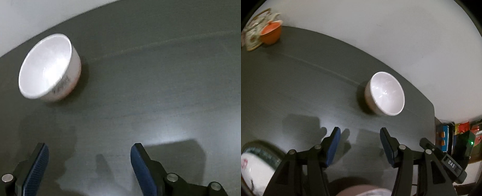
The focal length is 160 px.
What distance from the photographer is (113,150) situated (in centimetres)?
21.0

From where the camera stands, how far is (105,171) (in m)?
0.202

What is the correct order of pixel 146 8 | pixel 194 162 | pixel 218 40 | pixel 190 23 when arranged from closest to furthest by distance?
pixel 194 162
pixel 218 40
pixel 190 23
pixel 146 8

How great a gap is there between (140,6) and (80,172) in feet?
1.056

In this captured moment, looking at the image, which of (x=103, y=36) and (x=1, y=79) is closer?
(x=103, y=36)

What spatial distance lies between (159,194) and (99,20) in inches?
12.96

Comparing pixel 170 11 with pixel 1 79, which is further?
pixel 1 79

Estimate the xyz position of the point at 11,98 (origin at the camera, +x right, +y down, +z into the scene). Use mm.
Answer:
(-256, -2, 320)

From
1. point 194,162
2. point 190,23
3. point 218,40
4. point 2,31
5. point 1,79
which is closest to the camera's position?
point 194,162

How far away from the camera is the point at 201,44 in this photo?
22.5 centimetres

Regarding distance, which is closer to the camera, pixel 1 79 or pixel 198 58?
pixel 198 58

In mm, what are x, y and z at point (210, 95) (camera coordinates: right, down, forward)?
(125, -5, 196)

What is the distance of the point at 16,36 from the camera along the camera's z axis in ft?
1.179

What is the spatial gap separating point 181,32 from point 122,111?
165 mm

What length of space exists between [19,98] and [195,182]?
36.9 cm

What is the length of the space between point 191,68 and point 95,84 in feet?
0.505

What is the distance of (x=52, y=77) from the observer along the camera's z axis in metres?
0.275

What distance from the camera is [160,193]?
68 mm

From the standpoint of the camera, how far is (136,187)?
0.601 ft

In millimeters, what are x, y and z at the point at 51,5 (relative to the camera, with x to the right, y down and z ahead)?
(-147, -215, 301)

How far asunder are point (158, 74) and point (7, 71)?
15.63 inches

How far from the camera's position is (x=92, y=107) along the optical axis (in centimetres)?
24.3

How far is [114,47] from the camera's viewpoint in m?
0.273
